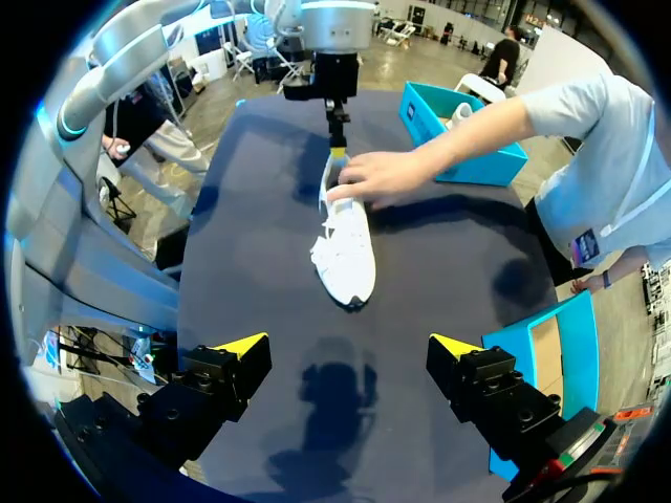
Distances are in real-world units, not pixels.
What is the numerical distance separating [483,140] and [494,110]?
0.078 metres

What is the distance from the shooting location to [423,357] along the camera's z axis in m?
0.369

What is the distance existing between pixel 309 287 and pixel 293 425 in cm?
27.1

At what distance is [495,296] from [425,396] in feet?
0.894

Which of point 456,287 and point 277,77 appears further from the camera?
point 277,77

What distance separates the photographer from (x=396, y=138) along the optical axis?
0.609 meters

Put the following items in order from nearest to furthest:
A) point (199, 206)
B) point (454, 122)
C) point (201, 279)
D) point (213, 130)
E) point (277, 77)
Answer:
1. point (201, 279)
2. point (199, 206)
3. point (454, 122)
4. point (213, 130)
5. point (277, 77)

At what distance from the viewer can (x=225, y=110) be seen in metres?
1.997

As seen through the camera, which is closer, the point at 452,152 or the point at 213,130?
the point at 452,152

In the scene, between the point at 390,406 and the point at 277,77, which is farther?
the point at 277,77

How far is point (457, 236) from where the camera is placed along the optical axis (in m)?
0.477

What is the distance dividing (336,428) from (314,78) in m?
0.567

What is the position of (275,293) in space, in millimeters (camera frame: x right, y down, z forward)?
(-144, 69, 403)

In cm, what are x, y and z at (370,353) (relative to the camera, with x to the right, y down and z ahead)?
(3.7, 17.2, 37.0)

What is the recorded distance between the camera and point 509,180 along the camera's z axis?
54.1 cm

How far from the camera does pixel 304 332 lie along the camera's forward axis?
0.378m

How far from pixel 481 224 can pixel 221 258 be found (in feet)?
2.075

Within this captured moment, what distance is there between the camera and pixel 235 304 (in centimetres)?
38.8

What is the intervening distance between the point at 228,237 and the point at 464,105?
838 millimetres

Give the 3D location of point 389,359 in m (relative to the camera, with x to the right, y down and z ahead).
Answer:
(0.071, 0.185, 0.366)

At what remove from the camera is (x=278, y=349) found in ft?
1.186

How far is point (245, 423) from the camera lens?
0.293m

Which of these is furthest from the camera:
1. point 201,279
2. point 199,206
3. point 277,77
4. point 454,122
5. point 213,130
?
point 277,77
